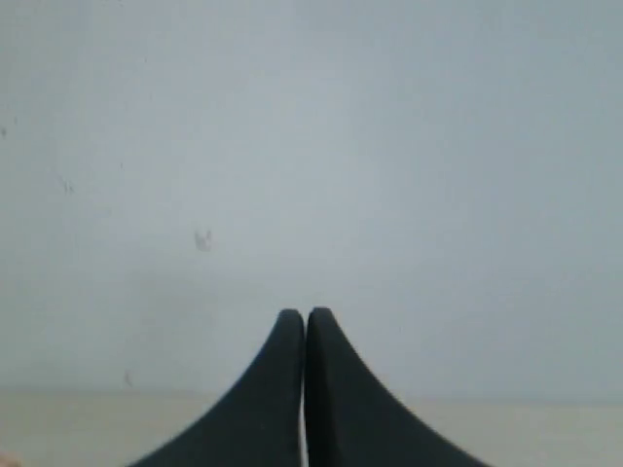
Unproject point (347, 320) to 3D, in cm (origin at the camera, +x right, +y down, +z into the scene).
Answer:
(5.1, 15.2, 68.0)

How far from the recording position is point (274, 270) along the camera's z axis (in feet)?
2.22

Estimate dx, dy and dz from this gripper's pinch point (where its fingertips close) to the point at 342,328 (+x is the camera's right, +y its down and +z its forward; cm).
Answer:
(4.5, 13.1, 56.2)

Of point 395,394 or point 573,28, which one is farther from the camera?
point 395,394

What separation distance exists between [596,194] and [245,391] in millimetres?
639

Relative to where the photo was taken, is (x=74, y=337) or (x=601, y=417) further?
(x=74, y=337)

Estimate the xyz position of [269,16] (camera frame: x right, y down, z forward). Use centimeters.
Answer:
(-5.2, -24.6, 60.0)

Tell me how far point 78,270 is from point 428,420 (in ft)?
1.73

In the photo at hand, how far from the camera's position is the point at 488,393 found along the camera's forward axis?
0.67 metres

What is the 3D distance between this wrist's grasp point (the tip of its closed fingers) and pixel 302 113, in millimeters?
526

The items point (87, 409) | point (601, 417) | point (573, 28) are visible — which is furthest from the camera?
point (87, 409)

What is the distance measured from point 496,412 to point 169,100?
0.59m

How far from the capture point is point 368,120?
0.61m

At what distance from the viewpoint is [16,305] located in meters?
0.73

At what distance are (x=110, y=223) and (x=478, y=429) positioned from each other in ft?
1.83

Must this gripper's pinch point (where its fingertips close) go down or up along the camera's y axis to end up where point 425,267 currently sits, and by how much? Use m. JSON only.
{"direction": "down", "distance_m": 0.040}

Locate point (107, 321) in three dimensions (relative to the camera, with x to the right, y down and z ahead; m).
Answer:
(-0.301, 0.160, 0.715)

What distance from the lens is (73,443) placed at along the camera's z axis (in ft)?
1.99

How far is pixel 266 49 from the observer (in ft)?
2.00

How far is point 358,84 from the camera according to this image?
23.85 inches

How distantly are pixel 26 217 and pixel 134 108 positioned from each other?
23.5 cm

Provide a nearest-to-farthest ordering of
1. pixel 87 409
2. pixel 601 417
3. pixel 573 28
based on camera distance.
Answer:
1. pixel 573 28
2. pixel 601 417
3. pixel 87 409

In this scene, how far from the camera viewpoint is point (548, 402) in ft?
2.13

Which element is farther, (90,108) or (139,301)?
(139,301)

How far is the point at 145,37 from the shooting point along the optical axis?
2.038 feet

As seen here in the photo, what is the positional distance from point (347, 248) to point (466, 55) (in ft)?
0.94

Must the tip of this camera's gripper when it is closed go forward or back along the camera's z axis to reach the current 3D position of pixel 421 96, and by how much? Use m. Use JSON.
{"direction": "forward", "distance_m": 0.481}
